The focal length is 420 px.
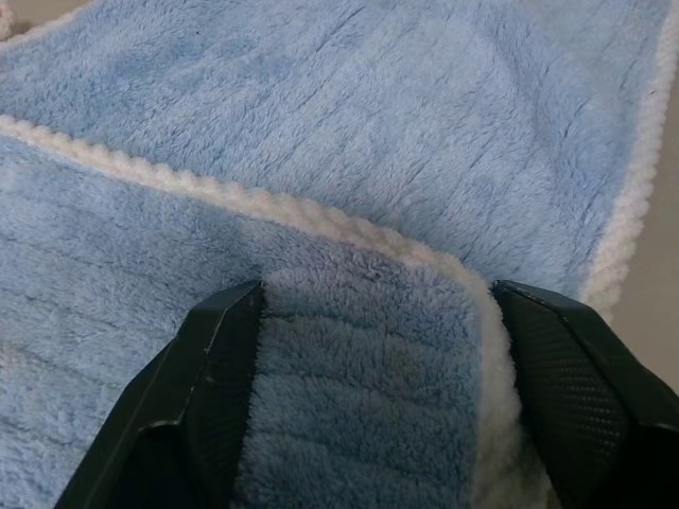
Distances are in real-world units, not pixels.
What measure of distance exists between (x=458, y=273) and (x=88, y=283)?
0.284 ft

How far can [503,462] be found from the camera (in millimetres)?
77

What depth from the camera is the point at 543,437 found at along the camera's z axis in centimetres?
7.4

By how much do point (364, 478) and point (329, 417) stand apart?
13mm

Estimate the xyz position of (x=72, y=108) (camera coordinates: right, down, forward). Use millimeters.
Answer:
(-84, -47, 131)

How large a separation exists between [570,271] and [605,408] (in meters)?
0.046

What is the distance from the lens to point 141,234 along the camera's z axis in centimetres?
10.5

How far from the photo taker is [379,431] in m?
0.080

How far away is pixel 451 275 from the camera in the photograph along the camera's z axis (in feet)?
0.309

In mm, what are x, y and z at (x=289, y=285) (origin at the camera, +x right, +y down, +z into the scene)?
(-12, 7, 97)

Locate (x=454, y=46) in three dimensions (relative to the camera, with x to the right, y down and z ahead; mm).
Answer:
(41, -75, 147)

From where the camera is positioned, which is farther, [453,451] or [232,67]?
[232,67]

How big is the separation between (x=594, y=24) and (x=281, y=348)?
0.545ft

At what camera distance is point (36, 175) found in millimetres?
116

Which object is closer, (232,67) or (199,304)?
(199,304)

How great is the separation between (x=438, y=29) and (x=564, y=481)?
148 mm

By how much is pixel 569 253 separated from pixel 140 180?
11.4 centimetres

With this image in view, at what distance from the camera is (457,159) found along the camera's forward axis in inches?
4.68

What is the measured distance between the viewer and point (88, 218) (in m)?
0.108

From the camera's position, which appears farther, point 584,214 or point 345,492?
point 584,214

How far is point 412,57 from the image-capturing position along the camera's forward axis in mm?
144
